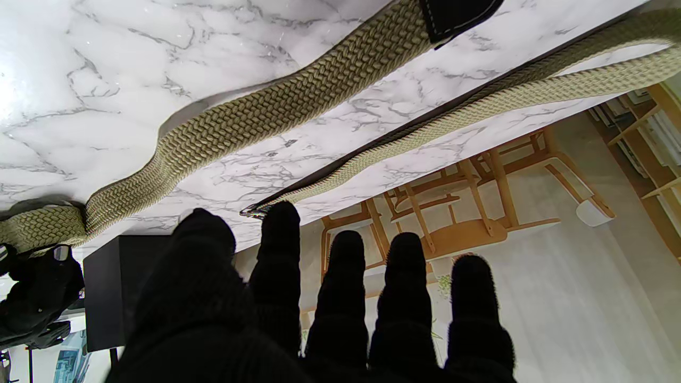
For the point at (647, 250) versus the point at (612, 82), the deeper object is the point at (647, 250).
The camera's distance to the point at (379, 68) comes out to 0.18 m.
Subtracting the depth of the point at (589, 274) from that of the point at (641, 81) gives -0.30 m.
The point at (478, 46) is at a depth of 0.20 m.
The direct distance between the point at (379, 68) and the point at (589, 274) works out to 0.58 m.
